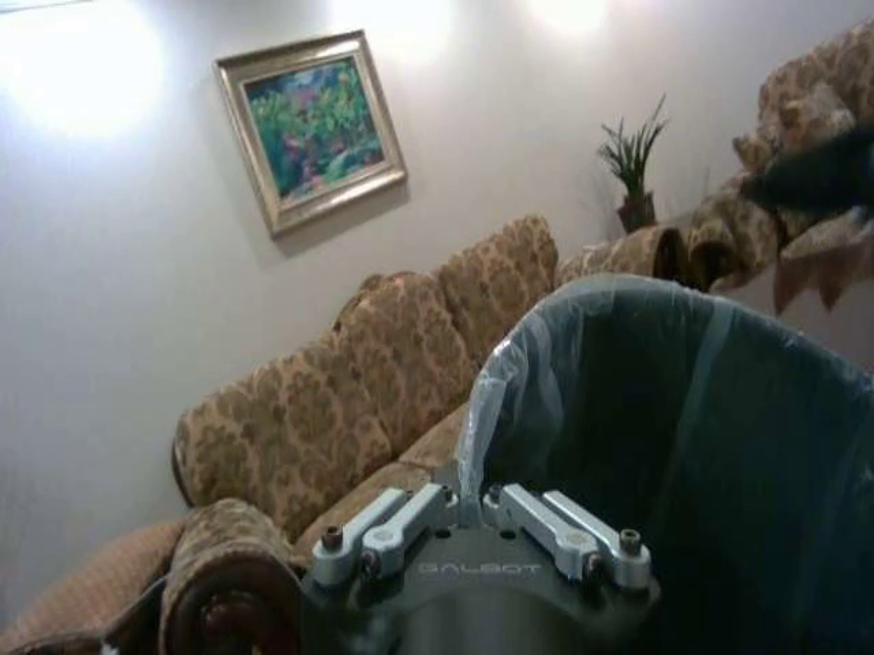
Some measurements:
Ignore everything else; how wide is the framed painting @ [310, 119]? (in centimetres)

Approximately 77.4 cm.

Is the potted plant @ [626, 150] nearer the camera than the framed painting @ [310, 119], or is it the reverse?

The framed painting.

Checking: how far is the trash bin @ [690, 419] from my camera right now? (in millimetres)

Approximately 312 mm.

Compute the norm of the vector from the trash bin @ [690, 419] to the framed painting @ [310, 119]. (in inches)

Approximately 90.7 in.

